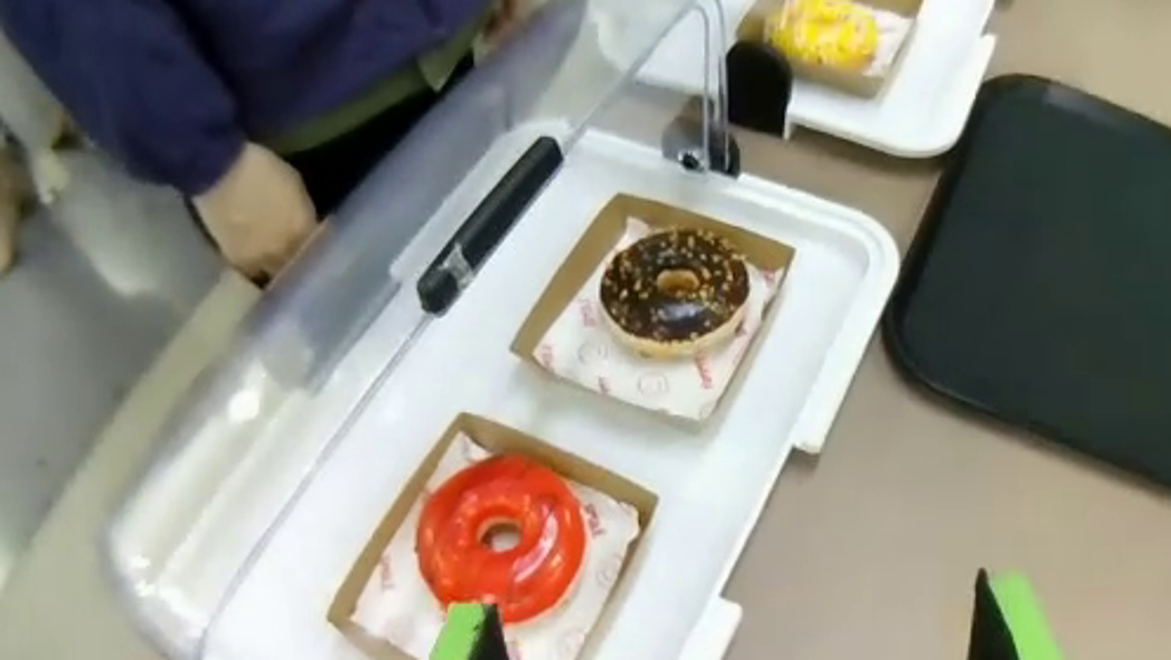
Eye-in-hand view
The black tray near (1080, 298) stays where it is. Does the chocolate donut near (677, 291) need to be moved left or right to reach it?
Right.
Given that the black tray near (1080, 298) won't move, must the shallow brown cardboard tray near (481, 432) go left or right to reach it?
Right.
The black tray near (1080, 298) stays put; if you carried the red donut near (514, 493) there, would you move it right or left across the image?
Right.
